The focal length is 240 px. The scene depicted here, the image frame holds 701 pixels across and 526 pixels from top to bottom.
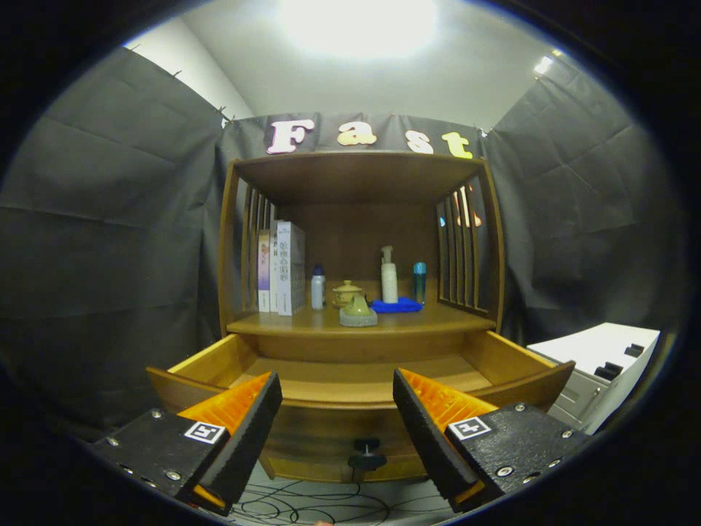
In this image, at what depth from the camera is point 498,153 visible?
3.697 ft

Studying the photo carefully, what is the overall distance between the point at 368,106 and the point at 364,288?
89.22 inches

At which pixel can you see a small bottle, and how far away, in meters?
(318, 286), 0.616 meters

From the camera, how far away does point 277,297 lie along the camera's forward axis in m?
0.536

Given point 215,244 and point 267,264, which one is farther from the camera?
point 215,244

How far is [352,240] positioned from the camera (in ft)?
2.488

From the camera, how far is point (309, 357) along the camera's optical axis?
498 millimetres

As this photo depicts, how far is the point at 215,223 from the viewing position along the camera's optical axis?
3.289ft

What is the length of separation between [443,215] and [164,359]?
122.8 centimetres

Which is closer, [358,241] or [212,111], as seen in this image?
[358,241]

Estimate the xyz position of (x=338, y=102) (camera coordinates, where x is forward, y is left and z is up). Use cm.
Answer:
(194.9, 8.4, 192.3)

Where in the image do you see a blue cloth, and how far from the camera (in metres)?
[398, 305], 0.580 metres

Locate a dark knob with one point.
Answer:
(366,445)

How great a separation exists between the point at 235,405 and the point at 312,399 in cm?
30.2

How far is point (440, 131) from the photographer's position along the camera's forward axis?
121.5 cm

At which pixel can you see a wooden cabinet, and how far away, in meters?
(228, 241), 0.426 meters

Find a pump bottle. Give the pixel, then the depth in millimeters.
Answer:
[388, 276], 666 millimeters

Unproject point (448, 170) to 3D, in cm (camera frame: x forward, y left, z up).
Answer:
(46.1, -21.9, 23.4)

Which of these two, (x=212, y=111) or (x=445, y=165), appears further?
(x=212, y=111)

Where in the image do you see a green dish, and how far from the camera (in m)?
[358, 312], 0.448 m

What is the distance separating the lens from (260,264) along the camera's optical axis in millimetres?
582

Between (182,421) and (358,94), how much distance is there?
280.0cm

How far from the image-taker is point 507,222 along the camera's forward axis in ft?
3.549
